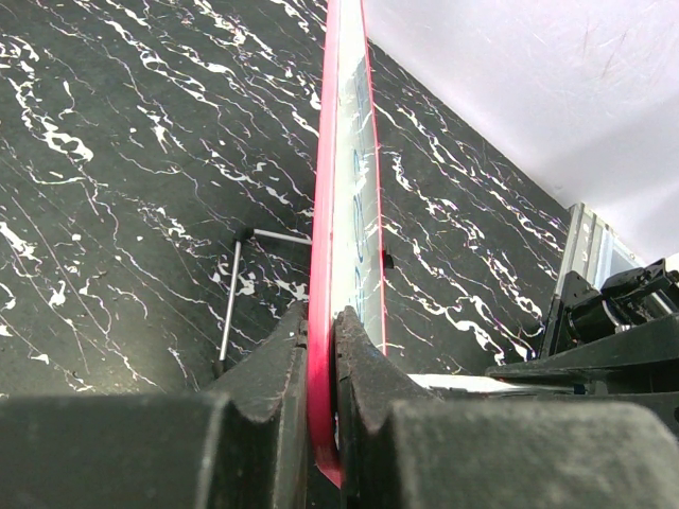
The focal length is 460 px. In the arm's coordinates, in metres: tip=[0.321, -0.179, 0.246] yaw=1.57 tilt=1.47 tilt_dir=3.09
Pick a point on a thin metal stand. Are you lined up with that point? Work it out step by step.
Thin metal stand: at (251, 232)
Where the gripper would land if lowered vertically: (321, 313)
Error right in the image ~ 0.039 m (measured parallel to the ground, though from here the point appears left of the landing spot)
Error up in the image ~ 0.202 m
Image right, in the arm's axes = (cos(yaw), sin(yaw)) = (cos(1.57), sin(1.57)) = (0.001, 1.000)
Image up, in the arm's axes = (-sin(yaw), cos(yaw)) = (-1.000, 0.001)
Move = error right * image right + error up * image up = 0.039 * (0.001, 1.000) + 0.202 * (-1.000, 0.001) = (-0.202, 0.039) m
Goal = tip + move = (0.321, -0.179) + (-0.202, 0.039) = (0.119, -0.140) m
Distance to move = sqrt((-0.202)**2 + 0.039**2) = 0.206 m
Lined up (within 0.02 m)? 0.206 >= 0.02, so no
